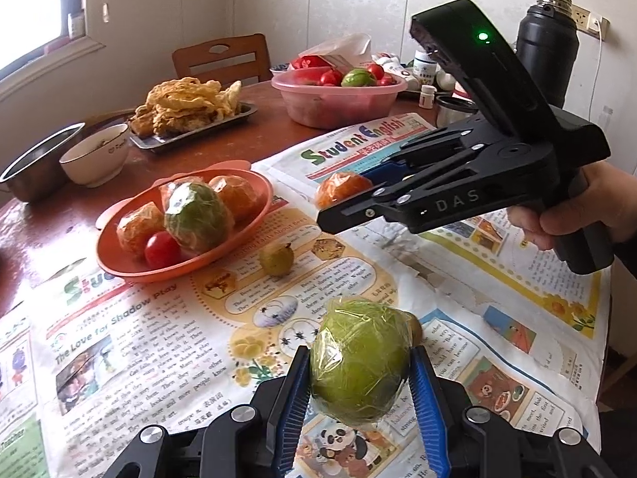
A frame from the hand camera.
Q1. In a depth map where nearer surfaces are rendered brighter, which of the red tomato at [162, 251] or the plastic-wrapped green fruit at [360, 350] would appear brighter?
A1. the plastic-wrapped green fruit

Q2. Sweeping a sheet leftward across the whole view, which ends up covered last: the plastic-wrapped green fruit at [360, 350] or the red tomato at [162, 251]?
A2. the red tomato

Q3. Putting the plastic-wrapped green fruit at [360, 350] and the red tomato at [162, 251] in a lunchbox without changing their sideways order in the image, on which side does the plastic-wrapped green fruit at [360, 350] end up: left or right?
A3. right

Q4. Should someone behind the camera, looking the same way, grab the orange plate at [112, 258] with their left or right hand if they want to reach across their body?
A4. right

